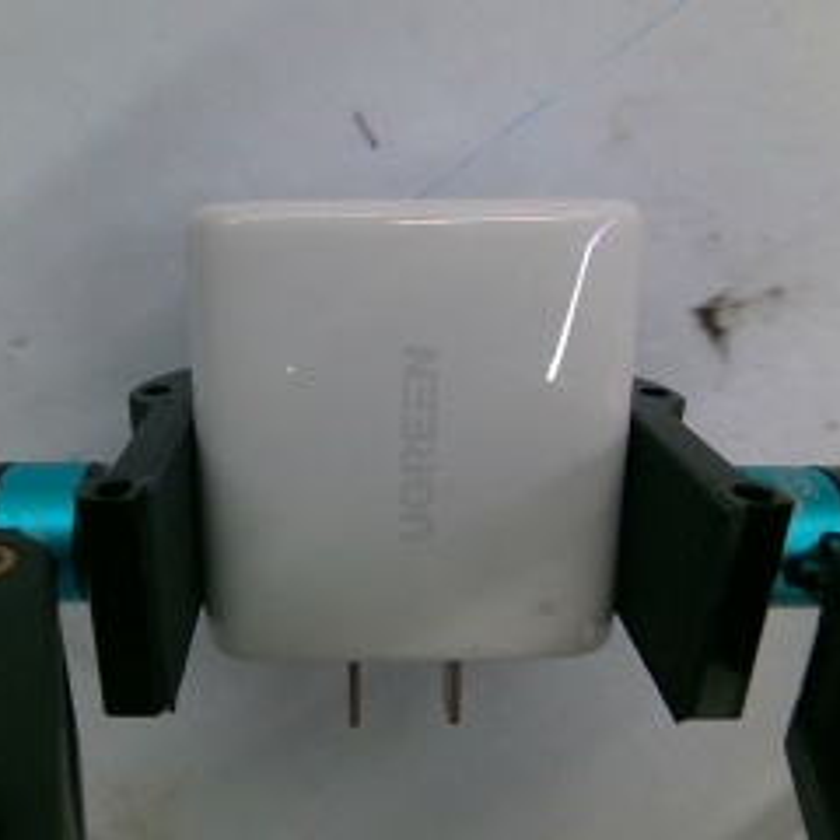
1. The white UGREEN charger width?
roughly 0.047 meters
